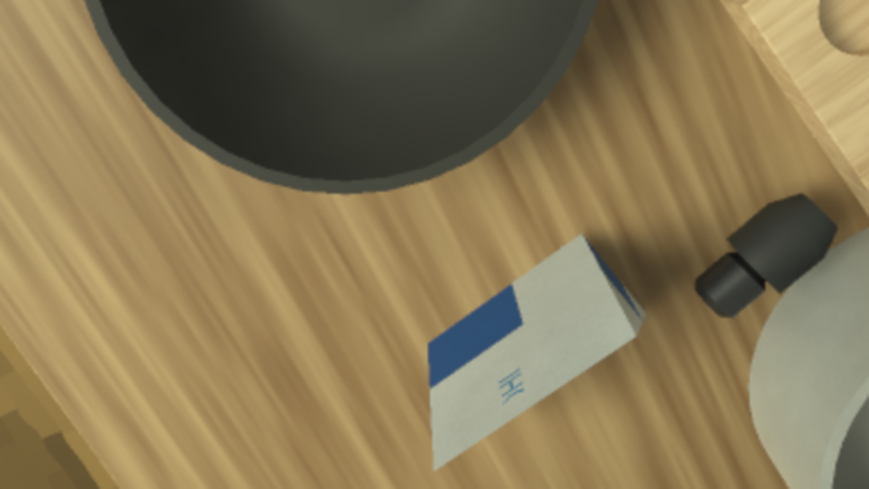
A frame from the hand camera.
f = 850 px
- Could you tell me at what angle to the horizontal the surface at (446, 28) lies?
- ~32 deg
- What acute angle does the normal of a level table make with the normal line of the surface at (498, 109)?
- ~67 deg
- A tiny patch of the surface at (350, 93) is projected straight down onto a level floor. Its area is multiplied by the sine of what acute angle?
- ~48 deg
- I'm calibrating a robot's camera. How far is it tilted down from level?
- ~68 deg
